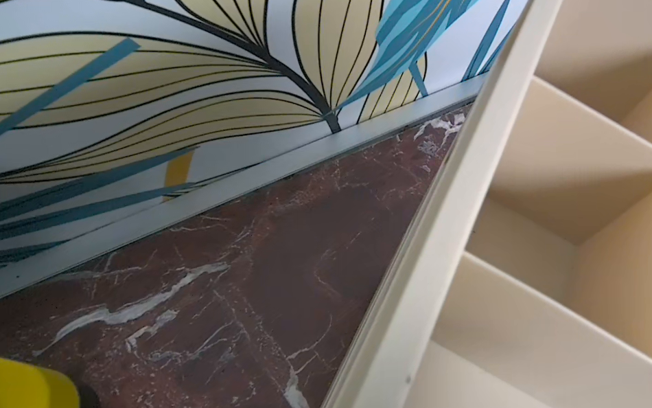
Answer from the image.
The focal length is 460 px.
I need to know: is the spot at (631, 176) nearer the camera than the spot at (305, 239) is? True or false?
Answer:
True
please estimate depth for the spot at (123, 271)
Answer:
376 mm
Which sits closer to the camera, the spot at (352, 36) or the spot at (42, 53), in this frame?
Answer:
The spot at (42, 53)
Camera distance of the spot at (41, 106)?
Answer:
295 mm
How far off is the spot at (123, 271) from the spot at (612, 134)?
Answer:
350 mm
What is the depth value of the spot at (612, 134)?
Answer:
118 mm
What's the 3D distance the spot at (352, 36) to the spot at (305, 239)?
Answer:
161 mm
